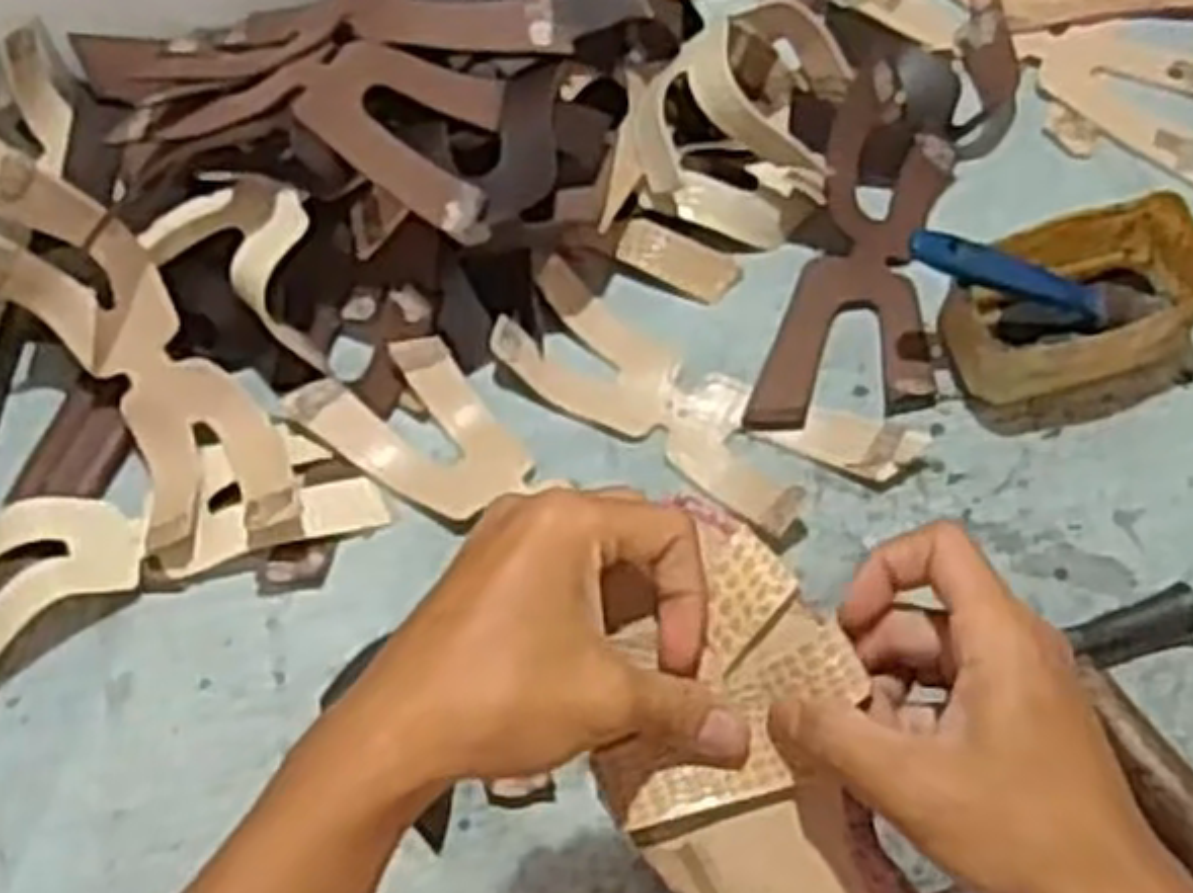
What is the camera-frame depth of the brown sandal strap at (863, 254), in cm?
77.9
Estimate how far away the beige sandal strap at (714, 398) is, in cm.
76.1
